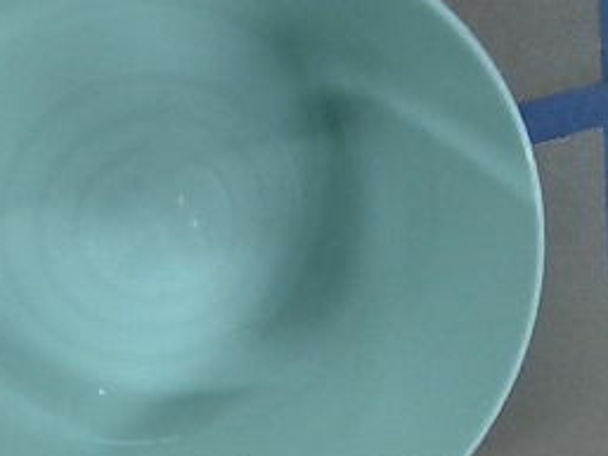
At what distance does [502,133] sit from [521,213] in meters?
0.015

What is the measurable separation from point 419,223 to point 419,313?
18mm

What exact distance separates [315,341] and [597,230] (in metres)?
0.072

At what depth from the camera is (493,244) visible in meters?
0.195

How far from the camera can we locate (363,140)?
0.208 meters

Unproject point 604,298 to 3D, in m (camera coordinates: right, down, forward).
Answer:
(0.071, 0.017, 0.253)

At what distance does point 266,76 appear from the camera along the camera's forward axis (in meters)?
0.204

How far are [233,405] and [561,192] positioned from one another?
86 millimetres

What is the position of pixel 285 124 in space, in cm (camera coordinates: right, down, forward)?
(-0.3, -1.9, 20.9)

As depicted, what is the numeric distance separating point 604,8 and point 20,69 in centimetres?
11.9

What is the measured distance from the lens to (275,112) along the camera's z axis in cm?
20.7

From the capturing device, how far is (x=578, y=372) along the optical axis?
0.845 ft

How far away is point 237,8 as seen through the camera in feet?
0.623

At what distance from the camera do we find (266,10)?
18.9 cm

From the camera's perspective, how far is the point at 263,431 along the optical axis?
219 mm

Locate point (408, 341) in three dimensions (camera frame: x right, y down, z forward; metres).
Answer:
(0.020, 0.022, 0.212)

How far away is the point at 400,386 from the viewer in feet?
0.690

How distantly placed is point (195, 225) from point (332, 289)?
0.102 feet
